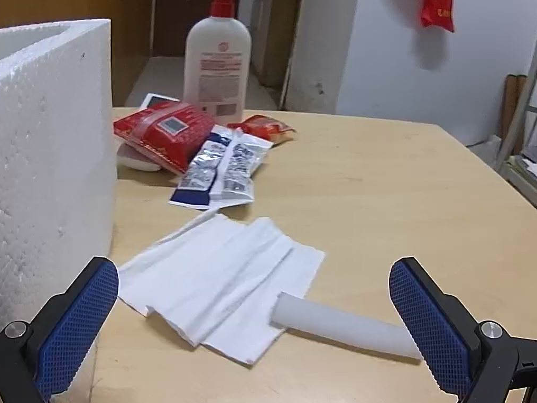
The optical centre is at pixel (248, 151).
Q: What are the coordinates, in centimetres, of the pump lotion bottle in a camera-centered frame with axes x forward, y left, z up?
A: (38.2, 4.3, 11.7)
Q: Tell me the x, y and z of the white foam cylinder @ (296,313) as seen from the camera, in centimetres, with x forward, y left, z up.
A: (19.0, -2.8, -9.4)
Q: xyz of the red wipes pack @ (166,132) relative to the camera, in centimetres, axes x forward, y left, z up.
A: (30.1, 8.2, 3.1)
